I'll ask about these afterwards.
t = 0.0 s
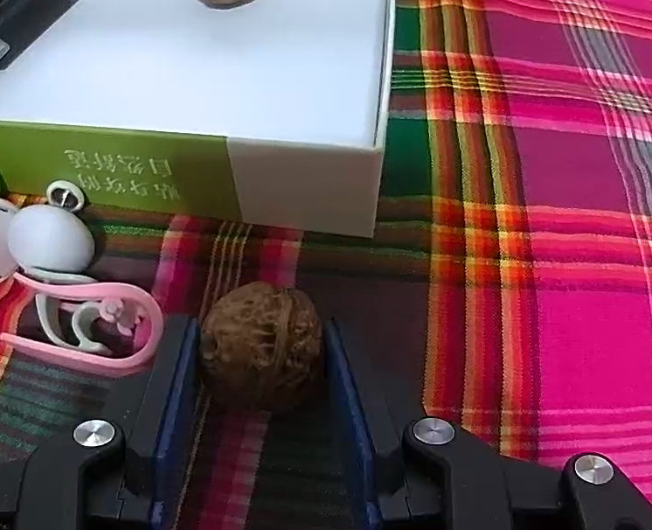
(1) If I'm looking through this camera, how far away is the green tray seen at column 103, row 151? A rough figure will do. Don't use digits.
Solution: five inches
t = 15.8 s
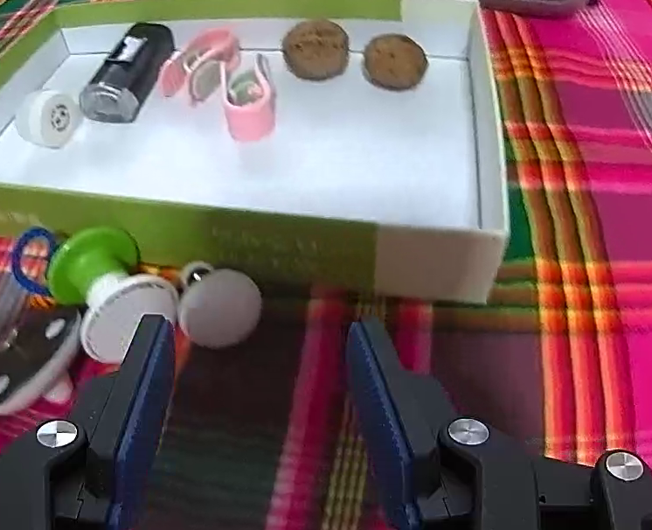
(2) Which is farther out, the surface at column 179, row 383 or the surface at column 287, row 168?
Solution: the surface at column 287, row 168
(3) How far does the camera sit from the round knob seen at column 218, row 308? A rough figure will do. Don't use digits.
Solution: six inches
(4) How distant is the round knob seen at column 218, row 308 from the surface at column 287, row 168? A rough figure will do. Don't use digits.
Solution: three inches
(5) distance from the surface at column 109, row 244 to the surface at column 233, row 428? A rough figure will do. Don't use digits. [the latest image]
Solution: three inches
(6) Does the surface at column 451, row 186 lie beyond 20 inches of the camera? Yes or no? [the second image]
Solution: no
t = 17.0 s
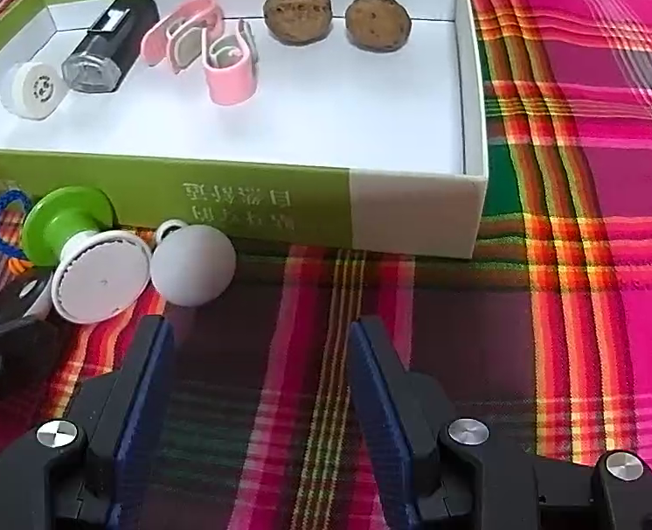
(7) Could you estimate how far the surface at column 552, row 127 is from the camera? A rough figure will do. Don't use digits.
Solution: eight inches
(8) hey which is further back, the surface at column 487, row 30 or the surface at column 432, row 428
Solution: the surface at column 487, row 30
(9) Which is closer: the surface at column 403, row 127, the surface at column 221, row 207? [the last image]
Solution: the surface at column 221, row 207
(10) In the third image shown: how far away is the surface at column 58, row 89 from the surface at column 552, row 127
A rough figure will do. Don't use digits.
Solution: nine inches
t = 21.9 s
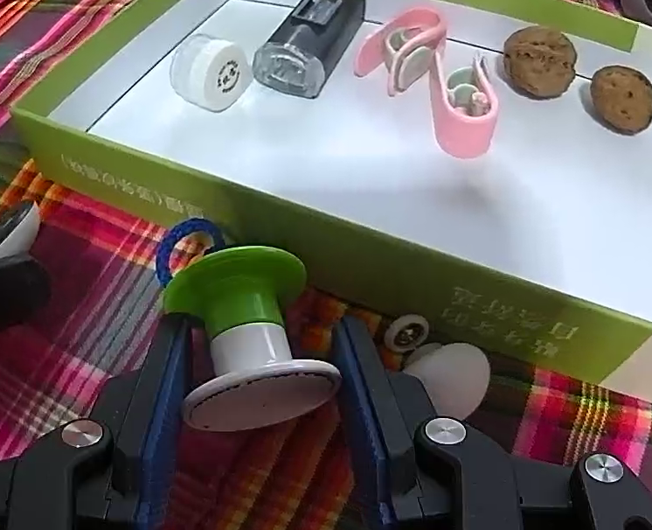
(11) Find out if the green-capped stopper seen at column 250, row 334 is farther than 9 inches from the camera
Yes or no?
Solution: no
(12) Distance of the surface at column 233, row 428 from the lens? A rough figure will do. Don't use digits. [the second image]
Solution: six inches
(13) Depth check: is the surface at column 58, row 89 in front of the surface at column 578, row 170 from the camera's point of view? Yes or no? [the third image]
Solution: no
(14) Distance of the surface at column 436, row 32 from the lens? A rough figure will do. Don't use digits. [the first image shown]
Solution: eight inches
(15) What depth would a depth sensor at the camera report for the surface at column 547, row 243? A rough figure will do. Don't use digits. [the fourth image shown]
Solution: six inches
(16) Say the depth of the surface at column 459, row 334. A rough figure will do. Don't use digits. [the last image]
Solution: six inches
